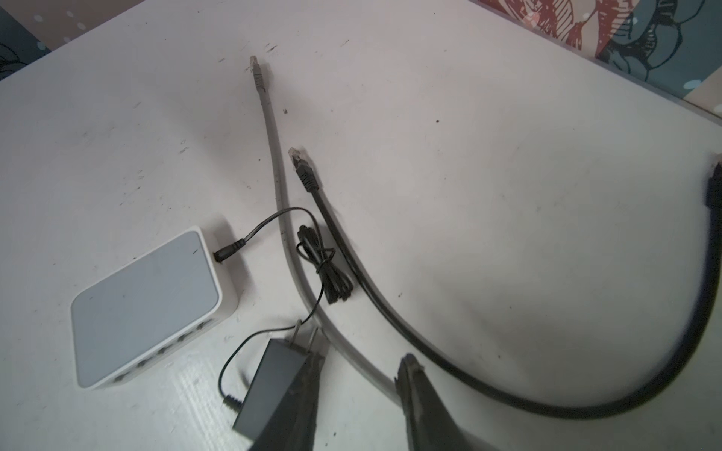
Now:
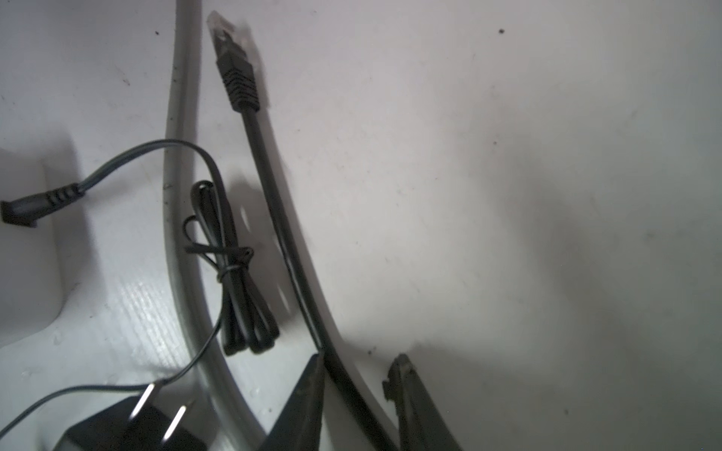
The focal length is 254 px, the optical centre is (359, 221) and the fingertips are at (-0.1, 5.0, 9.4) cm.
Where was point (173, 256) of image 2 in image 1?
[292, 264]
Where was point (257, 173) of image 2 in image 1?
[323, 218]
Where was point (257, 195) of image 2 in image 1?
[325, 229]
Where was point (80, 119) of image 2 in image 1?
[229, 209]
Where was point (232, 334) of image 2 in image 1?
[331, 291]
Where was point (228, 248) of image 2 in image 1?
[322, 252]
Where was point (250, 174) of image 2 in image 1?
[320, 219]
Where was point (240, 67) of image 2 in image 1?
[307, 171]
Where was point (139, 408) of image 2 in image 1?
[291, 337]
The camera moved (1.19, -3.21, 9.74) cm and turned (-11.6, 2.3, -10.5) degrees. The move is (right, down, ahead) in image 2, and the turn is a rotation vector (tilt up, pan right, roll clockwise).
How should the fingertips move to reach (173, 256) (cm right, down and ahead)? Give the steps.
Same point in image 1: (292, 264)
Lens distortion: small
With the camera's turn undone = (292, 264) rotated by (11.6, -2.3, 10.5) degrees = (280, 199)
Shift in x = 280 - 173 = 107 px
Pixels from centre = 280 - 359 = -79 px
Depth = (focal length * move right - pixels from centre * move ahead) / shift = (254 * 1.19 - (-79) * 9.74) / 107 = (302.26 - (-769.46)) / 107 = 1071.72 / 107 = 10.0 cm
Right of the camera = (x - centre x) * depth / focal length = (173 - 359) * 10.0 / 254 = -7.3 cm
Down from the camera = (y - centre y) * depth / focal length = (256 - 221) * 10.0 / 254 = 1.4 cm
Offset = (right, down, depth) - fingertips = (-7.3, 1.4, 10.0) - (-0.1, 5.0, 9.4) = (-7.2, -3.6, 0.6) cm
Is that point where the fingertips would close? no
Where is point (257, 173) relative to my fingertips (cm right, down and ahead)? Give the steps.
Same point in image 1: (323, 218)
Lens distortion: small
With the camera's turn undone = (323, 218) rotated by (11.6, -2.3, 10.5) degrees = (317, 158)
Shift in x = 317 - 257 = 60 px
Pixels from centre = 317 - 359 = -42 px
Depth = (focal length * move right - pixels from centre * move ahead) / shift = (254 * 1.19 - (-42) * 9.74) / 60 = (302.26 - (-409.08)) / 60 = 711.34 / 60 = 11.9 cm
Right of the camera = (x - centre x) * depth / focal length = (257 - 359) * 11.9 / 254 = -4.8 cm
Down from the camera = (y - centre y) * depth / focal length = (173 - 221) * 11.9 / 254 = -2.2 cm
Offset = (right, down, depth) - fingertips = (-4.8, -2.2, 11.9) - (-0.1, 5.0, 9.4) = (-4.7, -7.2, 2.5) cm
Is that point where the fingertips would close? no
